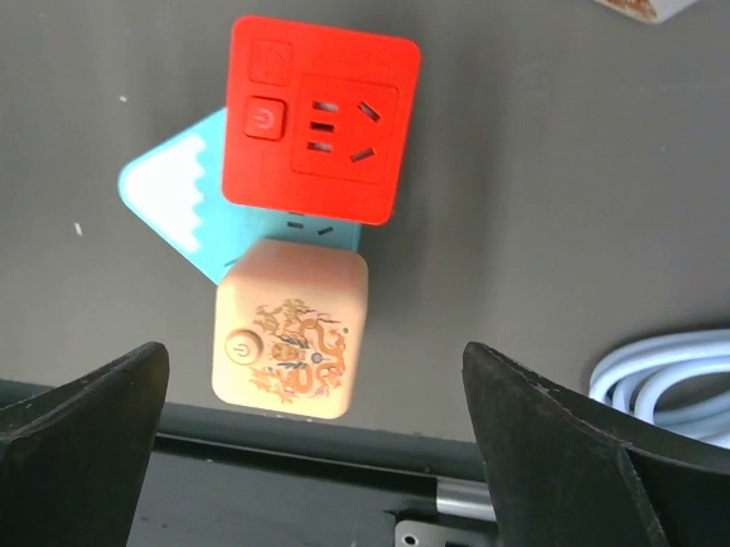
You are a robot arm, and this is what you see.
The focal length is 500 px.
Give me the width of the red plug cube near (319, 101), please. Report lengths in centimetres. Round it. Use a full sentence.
To grasp the red plug cube near (319, 101), the gripper must open about 6 centimetres.
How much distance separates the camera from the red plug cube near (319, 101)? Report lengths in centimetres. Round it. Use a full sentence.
Seen from the camera, the red plug cube near (319, 101) lies at a depth of 15 centimetres.
